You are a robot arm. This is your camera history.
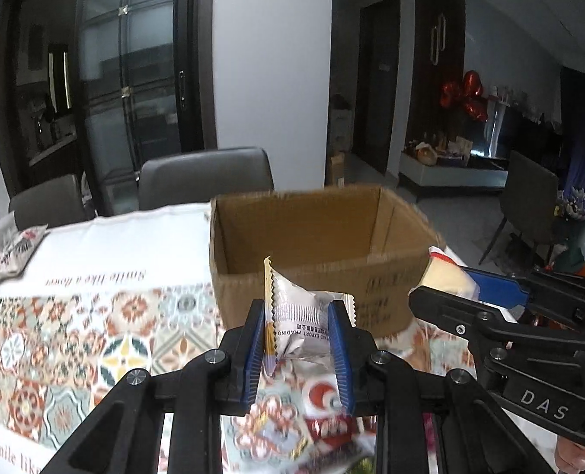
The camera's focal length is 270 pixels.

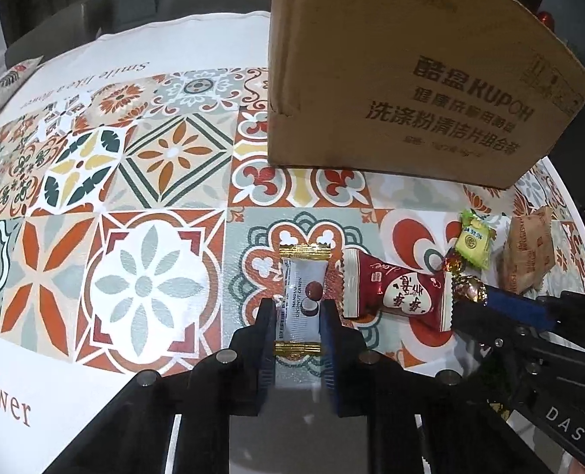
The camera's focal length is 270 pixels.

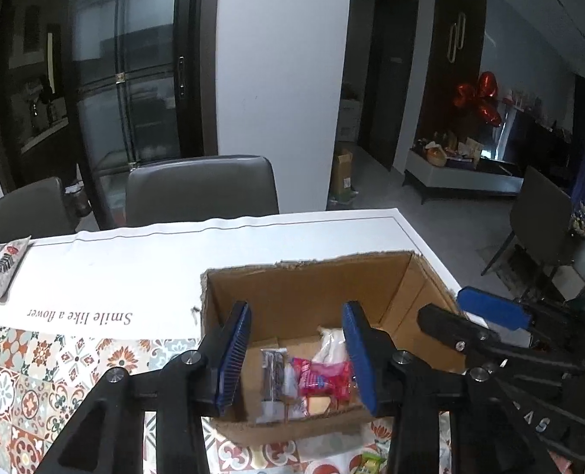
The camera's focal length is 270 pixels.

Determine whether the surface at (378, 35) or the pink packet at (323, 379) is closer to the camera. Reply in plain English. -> Of the surface at (378, 35) and the pink packet at (323, 379), the one in front from the camera's view is the pink packet at (323, 379).
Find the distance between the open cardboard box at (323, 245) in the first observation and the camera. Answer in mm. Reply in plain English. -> Along the camera's viewing axis, the open cardboard box at (323, 245) in the first observation is 388 mm out.
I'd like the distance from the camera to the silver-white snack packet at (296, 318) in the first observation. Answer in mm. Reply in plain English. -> The distance from the camera to the silver-white snack packet at (296, 318) in the first observation is 131 mm.
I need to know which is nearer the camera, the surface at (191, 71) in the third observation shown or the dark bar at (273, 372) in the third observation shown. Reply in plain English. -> Between the surface at (191, 71) in the third observation shown and the dark bar at (273, 372) in the third observation shown, the one more in the foreground is the dark bar at (273, 372) in the third observation shown.
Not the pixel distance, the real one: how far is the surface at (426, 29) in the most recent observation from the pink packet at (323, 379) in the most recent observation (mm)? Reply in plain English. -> The segment joining the surface at (426, 29) in the most recent observation and the pink packet at (323, 379) in the most recent observation has a length of 2659 mm.
